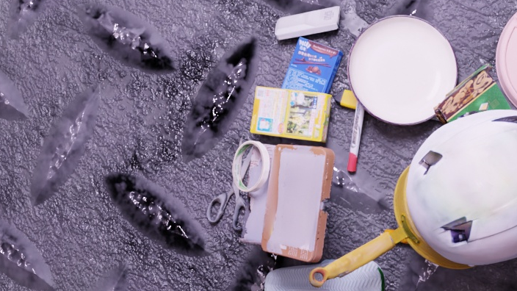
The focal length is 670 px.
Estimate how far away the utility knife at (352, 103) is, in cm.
119.8
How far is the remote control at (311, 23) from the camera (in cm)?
124.1
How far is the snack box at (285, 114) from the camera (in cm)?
121.3
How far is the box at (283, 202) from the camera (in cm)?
113.0
